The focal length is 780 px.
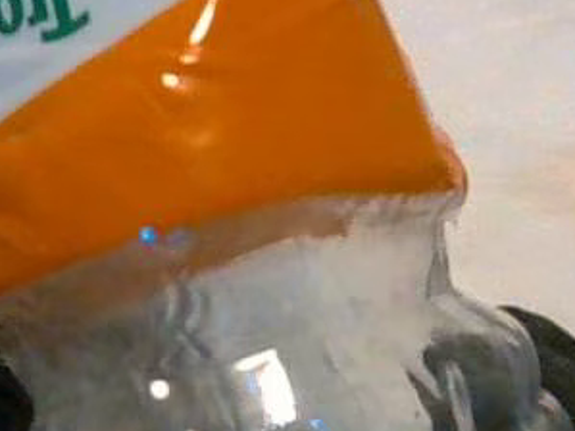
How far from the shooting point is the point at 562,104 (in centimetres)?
44.1

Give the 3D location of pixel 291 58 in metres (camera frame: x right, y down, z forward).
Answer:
(0.000, -0.012, 0.063)

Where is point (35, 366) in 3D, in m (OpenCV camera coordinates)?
(-0.022, 0.013, 0.065)

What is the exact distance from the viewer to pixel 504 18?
1.695 ft

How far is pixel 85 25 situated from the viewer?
62 mm

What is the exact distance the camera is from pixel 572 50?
0.483 meters

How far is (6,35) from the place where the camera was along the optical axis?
0.062 m

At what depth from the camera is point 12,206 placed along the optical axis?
0.199 feet

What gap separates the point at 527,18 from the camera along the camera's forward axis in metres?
0.515

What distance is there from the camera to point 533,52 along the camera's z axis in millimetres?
483

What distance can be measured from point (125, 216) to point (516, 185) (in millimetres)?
360

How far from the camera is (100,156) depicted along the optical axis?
0.195ft

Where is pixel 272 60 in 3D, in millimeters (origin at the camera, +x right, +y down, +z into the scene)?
(-1, -12, 62)
